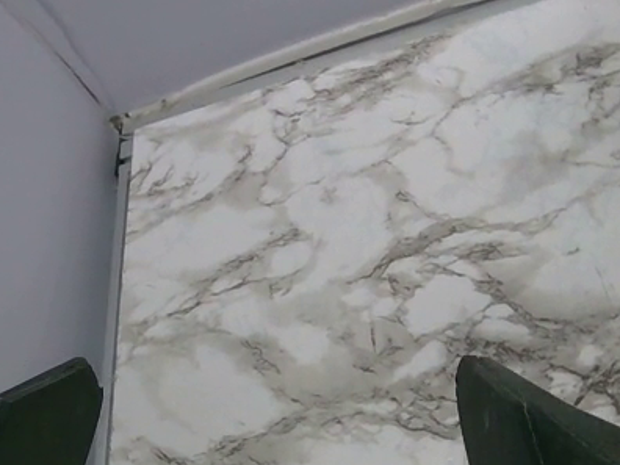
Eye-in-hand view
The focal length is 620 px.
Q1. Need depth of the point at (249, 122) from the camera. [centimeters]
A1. 57.2 centimeters

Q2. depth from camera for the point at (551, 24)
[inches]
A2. 20.0 inches

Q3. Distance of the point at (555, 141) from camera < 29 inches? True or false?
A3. true

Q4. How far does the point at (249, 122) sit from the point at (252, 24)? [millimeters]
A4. 93 millimeters

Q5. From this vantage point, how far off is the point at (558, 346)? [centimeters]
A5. 38.0 centimeters

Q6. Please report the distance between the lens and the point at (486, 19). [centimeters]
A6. 53.5 centimeters

